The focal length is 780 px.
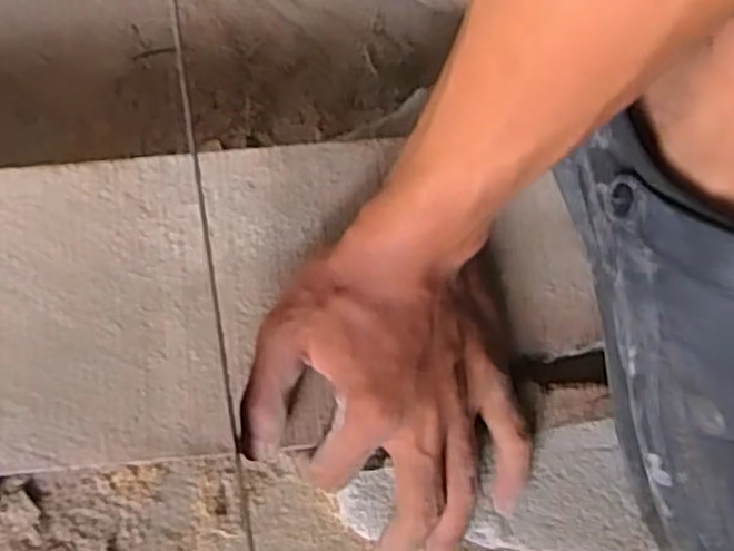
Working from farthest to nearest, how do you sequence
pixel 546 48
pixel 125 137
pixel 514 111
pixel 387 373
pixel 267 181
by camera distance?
pixel 125 137 > pixel 267 181 > pixel 387 373 > pixel 514 111 > pixel 546 48

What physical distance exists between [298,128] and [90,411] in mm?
220

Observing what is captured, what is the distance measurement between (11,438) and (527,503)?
24.3 cm

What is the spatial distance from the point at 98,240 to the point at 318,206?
10.9 cm

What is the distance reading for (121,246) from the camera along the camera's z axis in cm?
36.6

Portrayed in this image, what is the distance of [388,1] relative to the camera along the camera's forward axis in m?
0.509

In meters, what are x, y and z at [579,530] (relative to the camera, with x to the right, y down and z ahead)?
(0.097, 0.119, 0.396)

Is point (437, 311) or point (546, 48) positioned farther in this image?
point (437, 311)

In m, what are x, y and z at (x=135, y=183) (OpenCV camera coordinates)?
(-0.115, -0.046, 0.372)

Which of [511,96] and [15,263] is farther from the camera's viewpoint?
[15,263]

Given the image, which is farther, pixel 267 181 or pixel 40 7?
pixel 40 7

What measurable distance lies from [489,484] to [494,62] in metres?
0.211

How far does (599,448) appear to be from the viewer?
40.1 centimetres

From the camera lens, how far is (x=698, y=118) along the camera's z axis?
1.048ft

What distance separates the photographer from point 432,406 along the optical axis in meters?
0.348

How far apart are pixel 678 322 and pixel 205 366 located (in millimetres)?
202

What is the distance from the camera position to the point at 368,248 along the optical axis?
0.334m

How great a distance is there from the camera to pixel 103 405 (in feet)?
1.155

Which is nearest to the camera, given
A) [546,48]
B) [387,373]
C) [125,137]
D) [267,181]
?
[546,48]

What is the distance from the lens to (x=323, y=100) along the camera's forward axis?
490 mm

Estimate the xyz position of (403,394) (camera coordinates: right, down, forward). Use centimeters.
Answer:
(1.3, 4.9, 33.9)

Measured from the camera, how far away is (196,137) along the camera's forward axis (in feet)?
1.550
